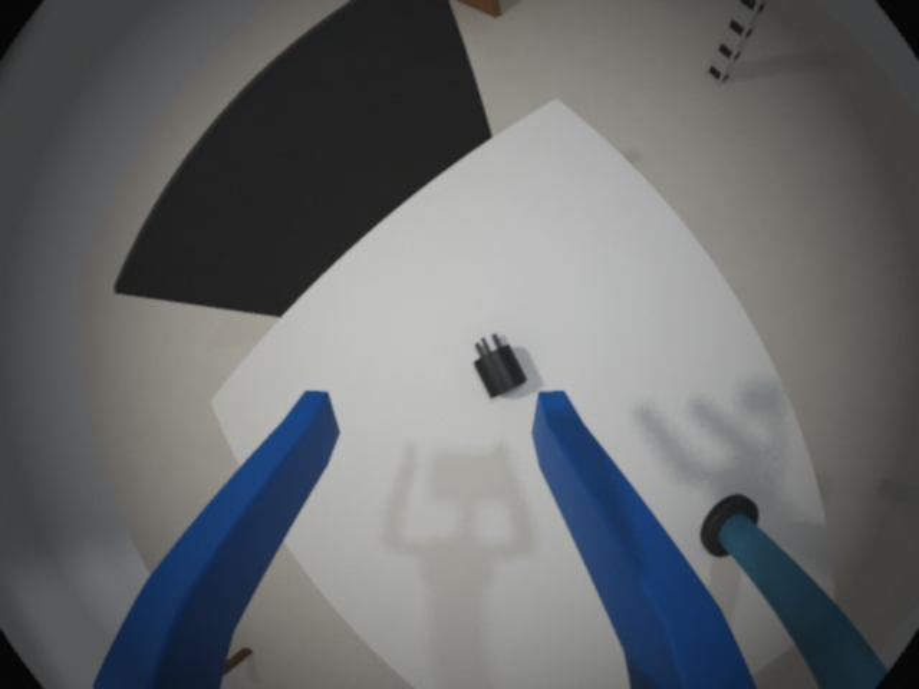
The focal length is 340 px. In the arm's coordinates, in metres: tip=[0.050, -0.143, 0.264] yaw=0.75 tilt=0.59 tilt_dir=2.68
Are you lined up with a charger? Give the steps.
Charger: at (498, 368)
Where the gripper would land: (506, 375)
Gap right in the image ≈ -0.008 m
Gap up in the image ≈ 0.007 m
Image right, in the arm's axes = (cos(yaw), sin(yaw)) = (cos(0.75), sin(0.75)) = (0.732, 0.682)
Image up, in the arm's axes = (-sin(yaw), cos(yaw)) = (-0.682, 0.732)
Move = gap right × image right + gap up × image up = -0.008 × (0.732, 0.682) + 0.007 × (-0.682, 0.732) = (-0.011, 0.000) m
Goal = tip + move = (0.050, -0.143) + (-0.011, 0.000) = (0.039, -0.143) m
Length of the move = √((-0.011)² + 0.000²) = 0.011 m
Lined up (within 0.02 m)? 0.011 < 0.02, so yes
